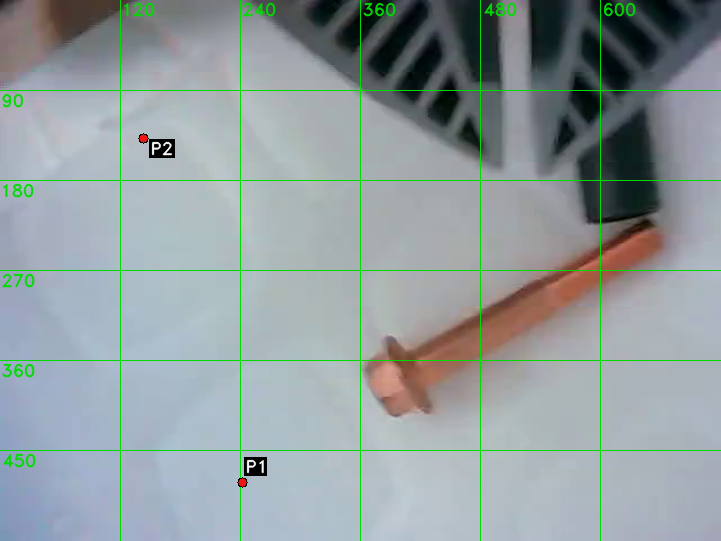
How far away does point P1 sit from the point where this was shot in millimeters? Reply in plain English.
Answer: The camera is separated from point P1 by 258 mm.
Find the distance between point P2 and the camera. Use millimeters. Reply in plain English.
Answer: Relative to the camera, point P2 sits at a depth of 239 mm.
